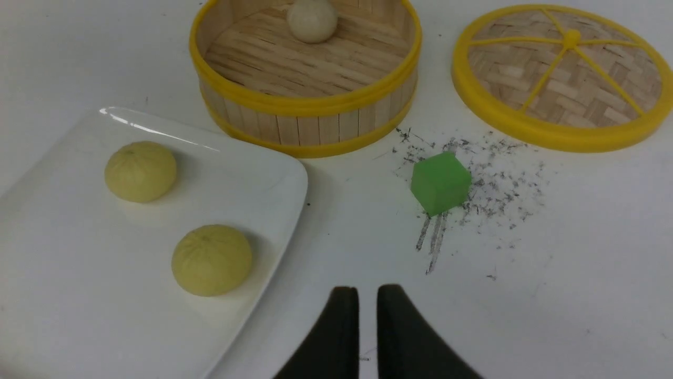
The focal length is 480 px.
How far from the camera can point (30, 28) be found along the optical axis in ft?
1.903

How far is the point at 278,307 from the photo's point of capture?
35.0 centimetres

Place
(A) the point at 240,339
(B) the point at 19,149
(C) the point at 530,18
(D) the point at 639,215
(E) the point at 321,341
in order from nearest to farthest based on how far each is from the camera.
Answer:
(E) the point at 321,341 → (A) the point at 240,339 → (D) the point at 639,215 → (B) the point at 19,149 → (C) the point at 530,18

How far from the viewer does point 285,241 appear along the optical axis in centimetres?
35.9

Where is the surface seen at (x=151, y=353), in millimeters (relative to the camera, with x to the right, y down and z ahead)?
(-133, 106, 326)

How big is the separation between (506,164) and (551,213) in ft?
0.204

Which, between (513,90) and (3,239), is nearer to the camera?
(3,239)

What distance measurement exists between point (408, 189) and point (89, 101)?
1.114 feet

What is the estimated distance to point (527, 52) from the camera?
0.489 m

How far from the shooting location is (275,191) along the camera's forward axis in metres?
0.407

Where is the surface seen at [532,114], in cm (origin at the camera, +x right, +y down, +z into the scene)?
(17.4, -7.9, 45.0)

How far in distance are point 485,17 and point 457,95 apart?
11.9 centimetres

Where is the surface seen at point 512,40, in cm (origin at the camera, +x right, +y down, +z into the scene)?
(17.4, -16.5, 50.4)

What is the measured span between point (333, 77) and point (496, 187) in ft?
0.618

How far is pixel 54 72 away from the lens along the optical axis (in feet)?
1.719

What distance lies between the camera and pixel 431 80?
514mm

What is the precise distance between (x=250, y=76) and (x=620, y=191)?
1.166ft

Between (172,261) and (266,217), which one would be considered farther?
(266,217)

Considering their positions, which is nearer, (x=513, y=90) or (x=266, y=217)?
(x=266, y=217)

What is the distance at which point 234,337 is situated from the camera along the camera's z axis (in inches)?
12.99

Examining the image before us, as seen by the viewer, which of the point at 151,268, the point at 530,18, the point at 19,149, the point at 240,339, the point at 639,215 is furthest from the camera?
the point at 530,18

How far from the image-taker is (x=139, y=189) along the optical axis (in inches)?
14.95

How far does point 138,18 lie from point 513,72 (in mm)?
448
